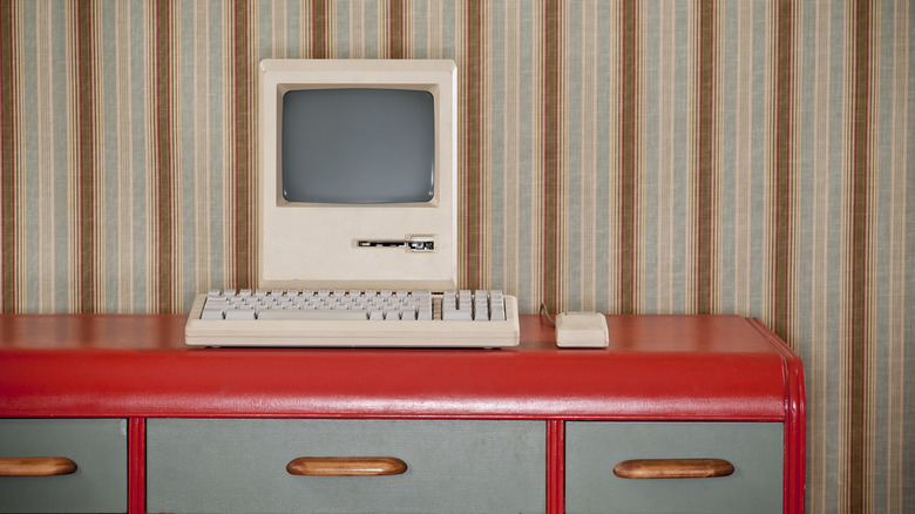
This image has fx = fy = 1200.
Roughly how far is the gray screen at 358,146 from the computer keyboard at 353,319 in the actual scene? Answer: 0.29 metres.
What is the distance between the camera and the keyboard key at 312,313? Answer: 1.42 metres.
How much distance separates the camera from the gray screen at 358,146? Answer: 1.59 metres.
